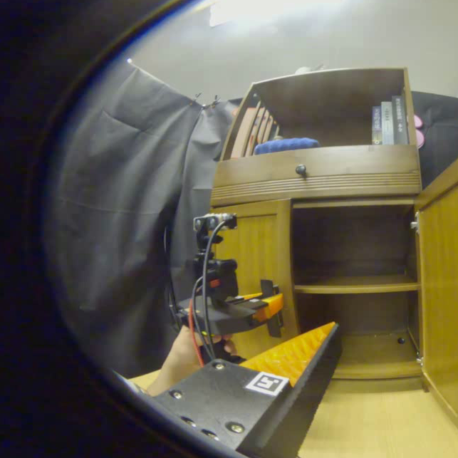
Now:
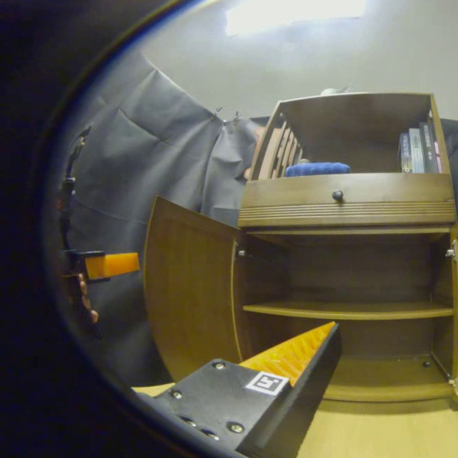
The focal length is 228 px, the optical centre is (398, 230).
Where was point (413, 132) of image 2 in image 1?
[385, 105]
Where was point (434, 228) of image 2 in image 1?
[399, 199]
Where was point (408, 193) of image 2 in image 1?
[372, 165]
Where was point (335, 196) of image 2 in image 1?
[298, 171]
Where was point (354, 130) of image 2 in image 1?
[328, 106]
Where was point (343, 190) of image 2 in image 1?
[307, 164]
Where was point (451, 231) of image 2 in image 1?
[415, 203]
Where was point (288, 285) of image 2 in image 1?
hidden
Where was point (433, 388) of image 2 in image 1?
[404, 366]
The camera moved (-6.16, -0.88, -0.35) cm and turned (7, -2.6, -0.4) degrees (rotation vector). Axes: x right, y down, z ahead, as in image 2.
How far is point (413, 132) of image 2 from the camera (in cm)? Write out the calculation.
In image 1: (385, 105)
Lens distortion: too large to triangulate
Estimated depth ≈ 72.3 cm
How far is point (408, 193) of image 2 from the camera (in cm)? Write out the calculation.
In image 1: (372, 165)
Lens distortion: too large to triangulate
Estimated depth ≈ 53.2 cm
